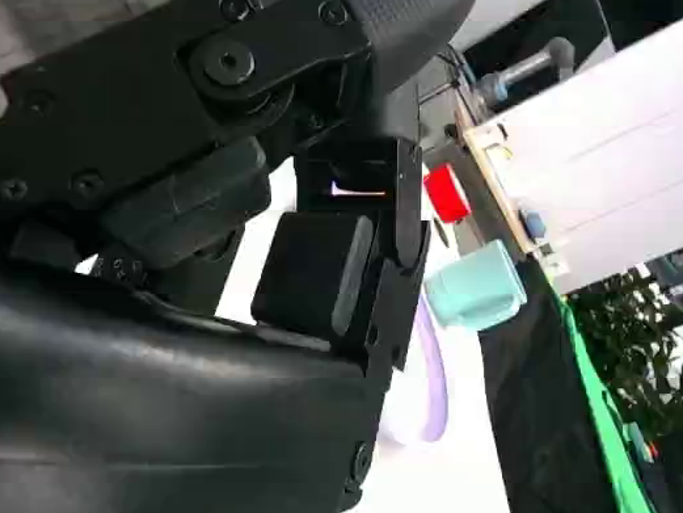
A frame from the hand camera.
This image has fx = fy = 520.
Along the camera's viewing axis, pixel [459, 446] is 45cm out.
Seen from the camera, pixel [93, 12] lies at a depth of 157cm.
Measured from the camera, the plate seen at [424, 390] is 39cm away.
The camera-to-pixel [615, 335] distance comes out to 376cm.
